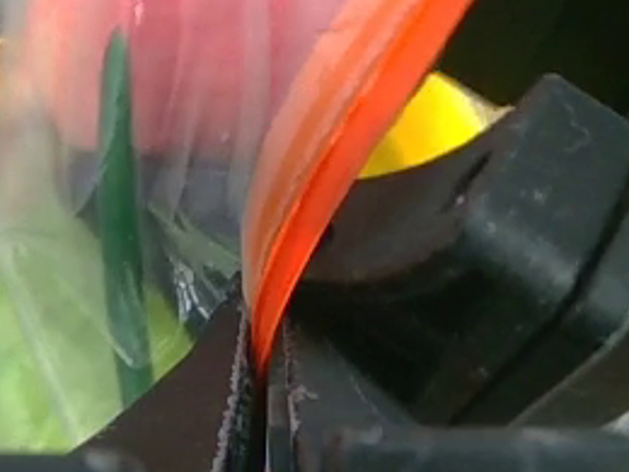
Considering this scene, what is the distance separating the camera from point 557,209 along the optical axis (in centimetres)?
8.9

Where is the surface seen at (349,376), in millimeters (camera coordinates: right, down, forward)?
(4, 15, 105)

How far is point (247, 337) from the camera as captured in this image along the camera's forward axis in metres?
0.119

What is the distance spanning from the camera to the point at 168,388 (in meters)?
0.100

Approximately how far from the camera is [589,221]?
0.089 metres

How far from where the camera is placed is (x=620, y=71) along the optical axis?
0.614ft

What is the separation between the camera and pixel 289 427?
0.090 m

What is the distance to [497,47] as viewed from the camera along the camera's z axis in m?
0.197

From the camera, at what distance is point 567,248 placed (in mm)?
87

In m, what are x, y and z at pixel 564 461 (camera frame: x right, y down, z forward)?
(0.009, 0.008, 0.035)

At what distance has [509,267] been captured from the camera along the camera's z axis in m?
0.086
